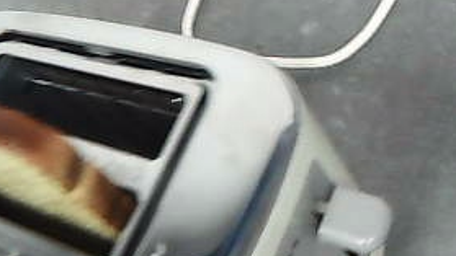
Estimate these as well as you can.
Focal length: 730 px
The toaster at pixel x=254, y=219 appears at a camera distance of 0.306 meters.
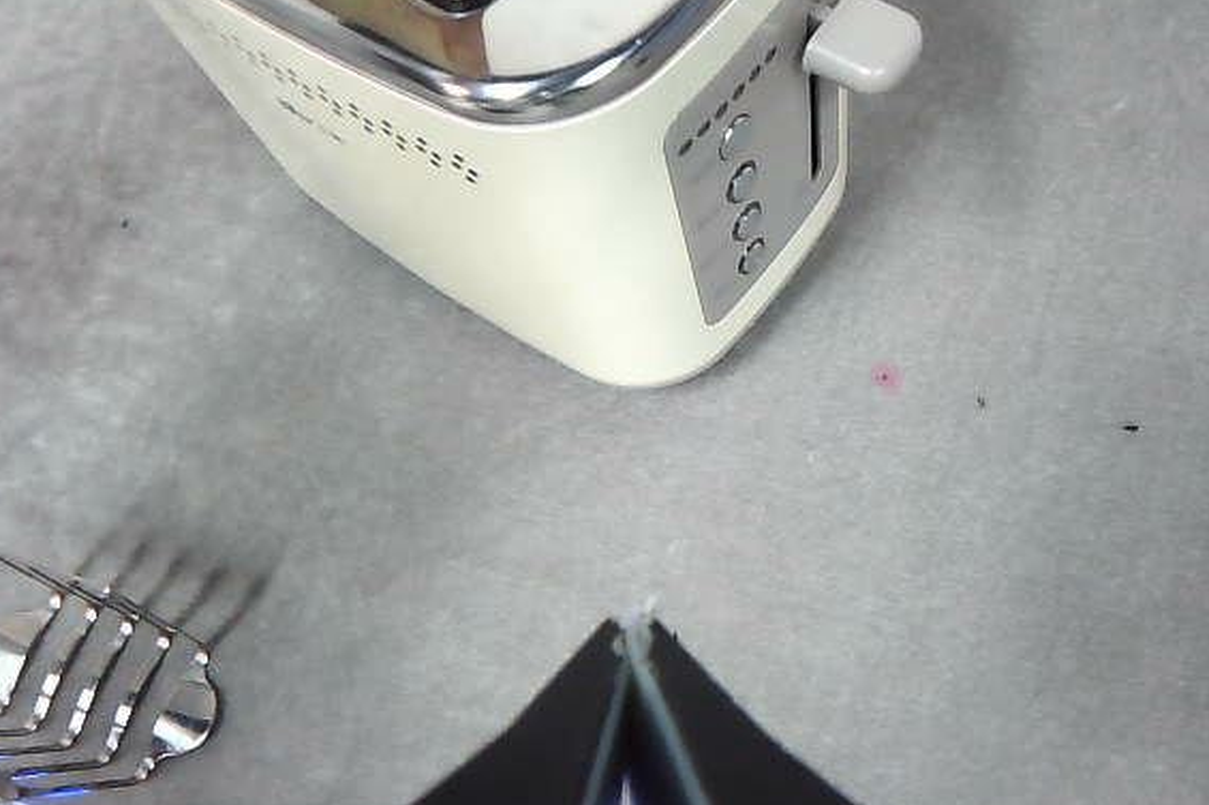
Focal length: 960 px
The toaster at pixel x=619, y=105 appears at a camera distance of 0.244 meters.
